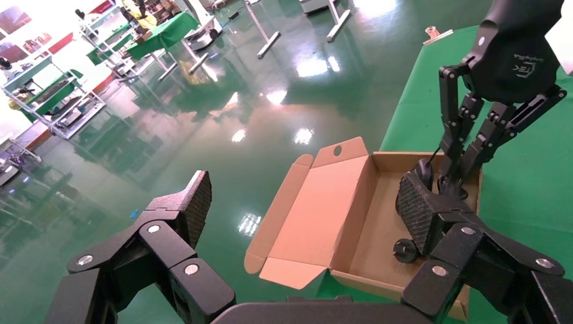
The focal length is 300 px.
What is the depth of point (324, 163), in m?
0.634
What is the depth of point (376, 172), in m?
0.560
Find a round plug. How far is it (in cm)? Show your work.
Pixel: (404, 248)
Opposite edges: (399, 239), (411, 263)
Span in pixels = √((411 - 399)² + (263 - 239)²) = 27 px
Actual span ≈ 3.7 cm
Depth = focal length · actual span / span in pixels = 300 · 3.7 / 27 = 41.1 cm
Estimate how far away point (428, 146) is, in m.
0.562
